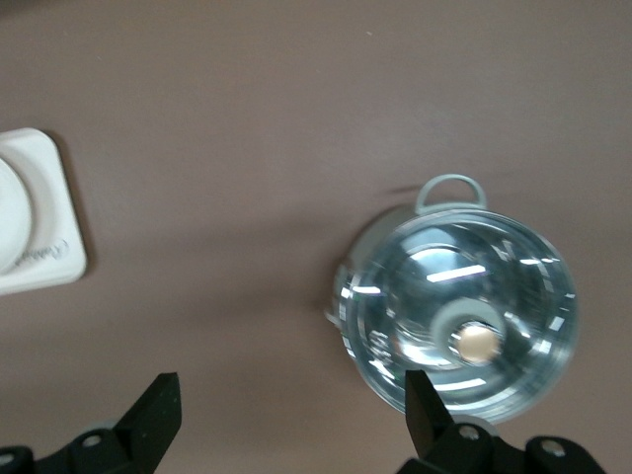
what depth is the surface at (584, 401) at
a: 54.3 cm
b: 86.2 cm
a
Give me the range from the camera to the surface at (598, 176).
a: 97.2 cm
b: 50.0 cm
b
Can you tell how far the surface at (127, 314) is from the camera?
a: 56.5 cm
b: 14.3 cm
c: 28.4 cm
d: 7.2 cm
a
